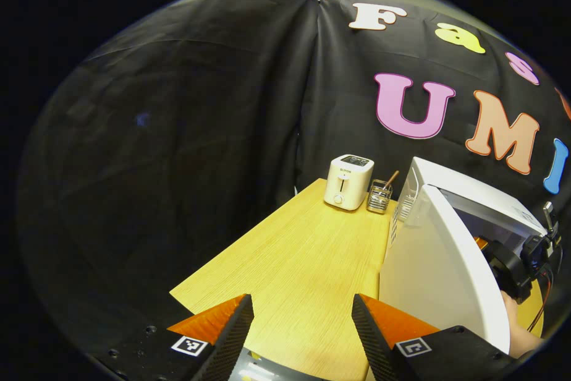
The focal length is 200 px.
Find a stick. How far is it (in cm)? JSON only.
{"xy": [391, 179], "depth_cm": 67.5}
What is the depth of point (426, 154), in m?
0.637
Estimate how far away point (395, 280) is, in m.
0.287
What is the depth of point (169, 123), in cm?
33.6
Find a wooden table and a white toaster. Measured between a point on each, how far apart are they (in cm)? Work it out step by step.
Wooden table: pixel (293, 265), depth ≈ 39.7 cm
White toaster: pixel (347, 182), depth ≈ 58.2 cm
Gap in the image plane ≈ 27.6 cm
Depth gap = 58.2 − 39.7 = 18.5 cm
Straight-line distance = √(gap in the image plane² + depth gap²) = √(27.6² + 18.5²) = 33.2 cm
